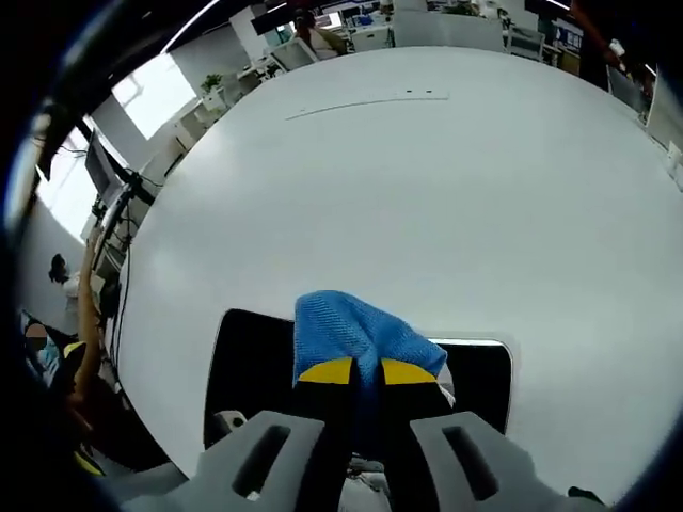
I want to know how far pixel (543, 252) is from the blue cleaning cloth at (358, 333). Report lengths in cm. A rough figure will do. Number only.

16

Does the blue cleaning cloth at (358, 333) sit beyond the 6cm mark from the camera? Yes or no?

Yes

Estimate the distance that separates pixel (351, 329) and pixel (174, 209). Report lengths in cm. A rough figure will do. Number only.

46

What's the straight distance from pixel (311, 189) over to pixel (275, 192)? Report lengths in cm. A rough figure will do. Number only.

5

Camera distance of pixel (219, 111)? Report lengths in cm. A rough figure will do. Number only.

243

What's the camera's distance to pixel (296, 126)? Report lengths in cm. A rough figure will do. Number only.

34

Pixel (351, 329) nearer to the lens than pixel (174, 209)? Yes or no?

Yes

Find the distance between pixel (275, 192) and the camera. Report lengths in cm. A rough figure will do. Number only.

25

